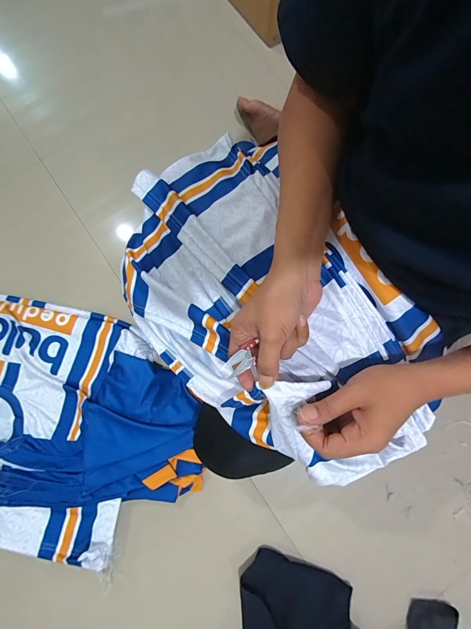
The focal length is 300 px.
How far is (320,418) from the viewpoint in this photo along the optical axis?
32.3cm

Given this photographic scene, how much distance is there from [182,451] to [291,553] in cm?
26.7

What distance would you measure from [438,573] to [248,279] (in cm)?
61.4

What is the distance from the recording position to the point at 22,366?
0.598m

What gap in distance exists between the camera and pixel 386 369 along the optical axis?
329 mm

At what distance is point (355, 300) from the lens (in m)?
0.387

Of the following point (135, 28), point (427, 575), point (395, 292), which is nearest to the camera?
point (395, 292)

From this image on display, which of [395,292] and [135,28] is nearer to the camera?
[395,292]

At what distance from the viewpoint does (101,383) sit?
0.579m

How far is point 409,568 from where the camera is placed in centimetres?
54.1

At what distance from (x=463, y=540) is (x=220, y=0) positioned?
1388mm

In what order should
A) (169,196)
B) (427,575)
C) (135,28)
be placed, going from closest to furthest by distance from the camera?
(169,196)
(427,575)
(135,28)

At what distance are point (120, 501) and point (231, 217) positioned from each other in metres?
0.527

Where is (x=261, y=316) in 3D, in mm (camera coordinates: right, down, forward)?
(27, 2, 321)

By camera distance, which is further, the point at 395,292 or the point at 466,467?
the point at 466,467

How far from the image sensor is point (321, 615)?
0.517 metres

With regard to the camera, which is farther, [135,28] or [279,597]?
[135,28]

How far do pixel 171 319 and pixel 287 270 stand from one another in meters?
0.271

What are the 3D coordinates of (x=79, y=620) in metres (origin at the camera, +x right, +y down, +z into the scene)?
(-0.274, 0.536, 0.534)

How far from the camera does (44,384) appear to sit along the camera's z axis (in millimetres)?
593

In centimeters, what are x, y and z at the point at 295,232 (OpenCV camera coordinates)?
(6.6, -8.9, 33.1)

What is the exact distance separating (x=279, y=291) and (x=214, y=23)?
36.84 inches

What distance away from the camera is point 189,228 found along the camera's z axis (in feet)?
1.501
